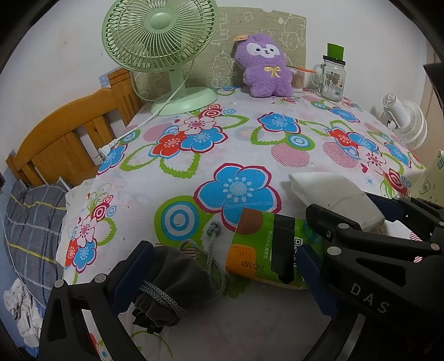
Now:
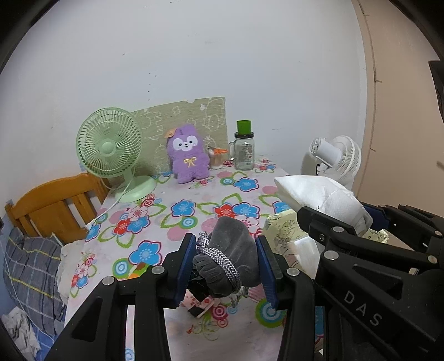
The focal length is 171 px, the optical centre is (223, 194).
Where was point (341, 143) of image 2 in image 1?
[410, 109]
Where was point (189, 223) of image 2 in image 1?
[301, 143]
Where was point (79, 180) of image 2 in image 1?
[97, 98]
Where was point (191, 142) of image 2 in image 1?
[272, 50]
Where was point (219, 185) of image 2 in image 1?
[313, 107]
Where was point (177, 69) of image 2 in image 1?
out of view
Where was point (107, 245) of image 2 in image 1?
[139, 176]
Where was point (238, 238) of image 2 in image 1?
moved
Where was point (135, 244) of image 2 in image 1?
[205, 170]
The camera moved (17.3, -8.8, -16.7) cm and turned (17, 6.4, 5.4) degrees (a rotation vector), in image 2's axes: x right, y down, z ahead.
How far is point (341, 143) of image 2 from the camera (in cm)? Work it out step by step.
In image 1: (410, 109)
Lens distortion: too large to triangulate
Depth ≈ 70.0 cm
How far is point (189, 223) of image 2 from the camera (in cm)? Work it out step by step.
In image 1: (301, 143)
Lens distortion: too large to triangulate
Depth ≈ 42.1 cm
